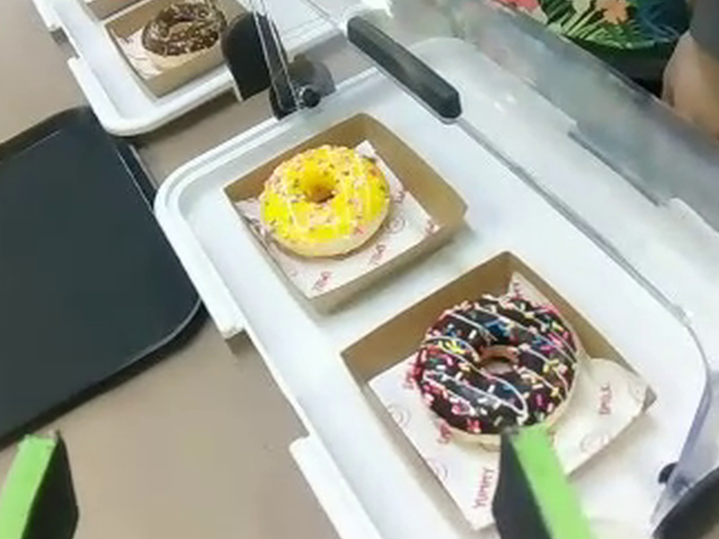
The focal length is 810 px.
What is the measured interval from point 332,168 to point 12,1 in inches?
26.43

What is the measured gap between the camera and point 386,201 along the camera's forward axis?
1.846 feet

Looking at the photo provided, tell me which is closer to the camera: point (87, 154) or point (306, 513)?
point (306, 513)

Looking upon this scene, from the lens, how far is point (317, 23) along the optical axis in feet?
2.084

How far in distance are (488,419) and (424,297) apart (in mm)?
95

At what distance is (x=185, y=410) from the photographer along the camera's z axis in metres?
0.520

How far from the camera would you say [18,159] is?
2.423 feet

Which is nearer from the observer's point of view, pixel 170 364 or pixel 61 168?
pixel 170 364

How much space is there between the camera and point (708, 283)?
0.315 m

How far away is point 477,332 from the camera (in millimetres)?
464

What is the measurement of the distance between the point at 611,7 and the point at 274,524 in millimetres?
483

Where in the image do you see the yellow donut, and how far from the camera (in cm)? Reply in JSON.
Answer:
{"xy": [323, 199], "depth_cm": 58.9}

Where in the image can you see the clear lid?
[608, 174]

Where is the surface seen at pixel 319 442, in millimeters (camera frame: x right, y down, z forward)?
(-22, 99, 454)

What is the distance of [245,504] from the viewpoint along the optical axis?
18.47 inches

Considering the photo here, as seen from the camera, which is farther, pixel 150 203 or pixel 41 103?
pixel 41 103

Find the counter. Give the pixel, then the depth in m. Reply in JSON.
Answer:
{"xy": [210, 451], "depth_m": 0.496}

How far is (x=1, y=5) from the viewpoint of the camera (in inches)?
38.66

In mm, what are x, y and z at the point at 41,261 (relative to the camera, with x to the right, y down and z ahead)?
(-266, -4, 638)

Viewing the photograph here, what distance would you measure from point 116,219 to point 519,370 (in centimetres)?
37.4
